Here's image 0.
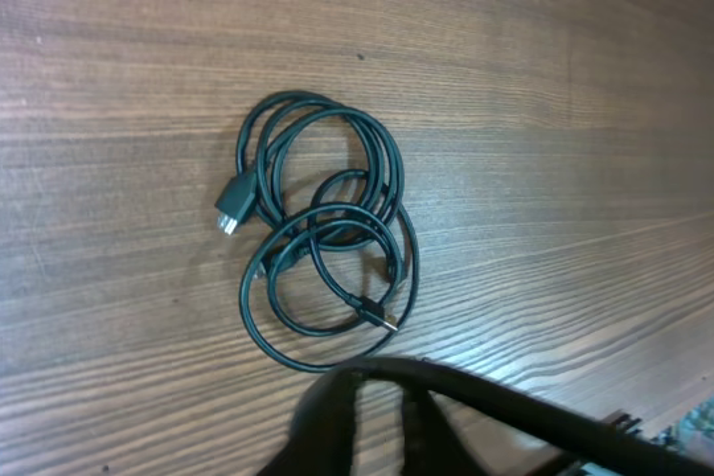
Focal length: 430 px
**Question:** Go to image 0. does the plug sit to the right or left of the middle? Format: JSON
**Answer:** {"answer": "left"}

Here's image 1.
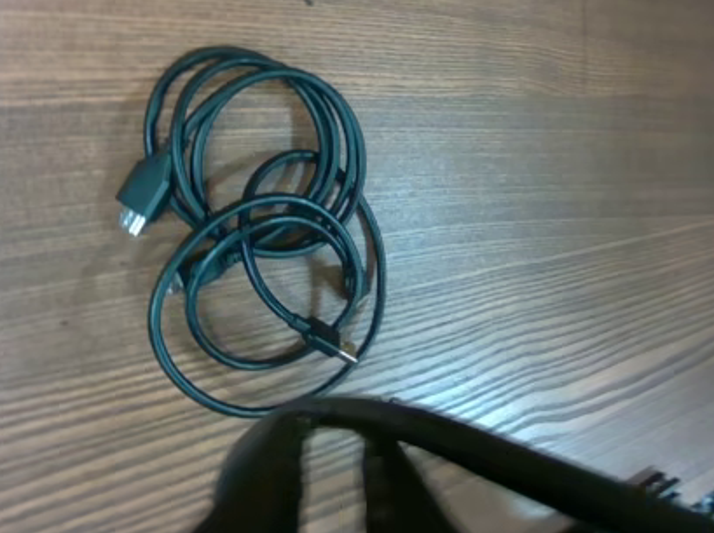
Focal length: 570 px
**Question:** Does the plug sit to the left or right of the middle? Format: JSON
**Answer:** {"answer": "left"}

